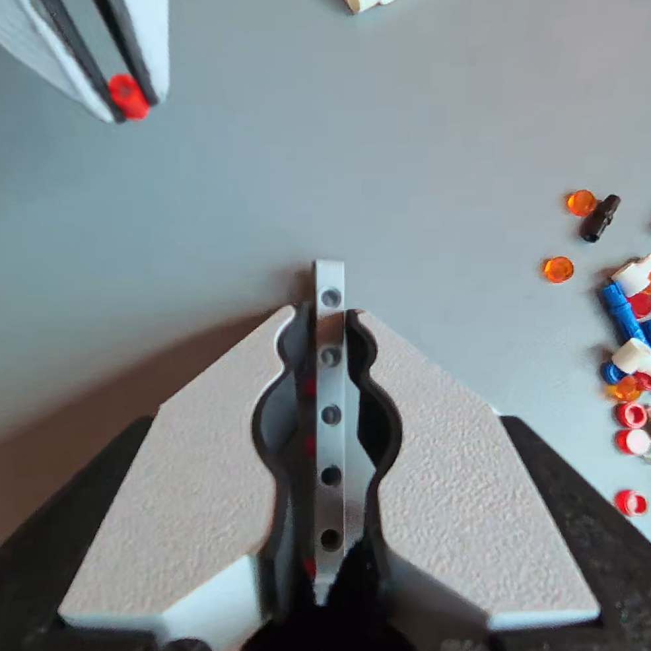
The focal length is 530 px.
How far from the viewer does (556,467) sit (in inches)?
3.23

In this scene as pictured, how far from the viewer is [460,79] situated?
0.180 metres

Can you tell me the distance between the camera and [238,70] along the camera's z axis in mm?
172

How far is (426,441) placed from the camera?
8.8cm

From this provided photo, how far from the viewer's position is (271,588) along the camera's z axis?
0.069 metres

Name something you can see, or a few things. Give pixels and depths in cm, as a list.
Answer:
- grey table (317,160): 16.8 cm
- red pin (125,93): 10.3 cm

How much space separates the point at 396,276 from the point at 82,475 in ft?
0.349

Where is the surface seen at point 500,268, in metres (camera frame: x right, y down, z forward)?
(0.055, -0.016, 0.166)

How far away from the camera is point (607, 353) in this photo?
0.536ft

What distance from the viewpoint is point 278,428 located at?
10.2 cm

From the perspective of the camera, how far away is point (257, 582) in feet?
0.221

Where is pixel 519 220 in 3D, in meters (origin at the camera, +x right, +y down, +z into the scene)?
(0.062, -0.032, 0.171)
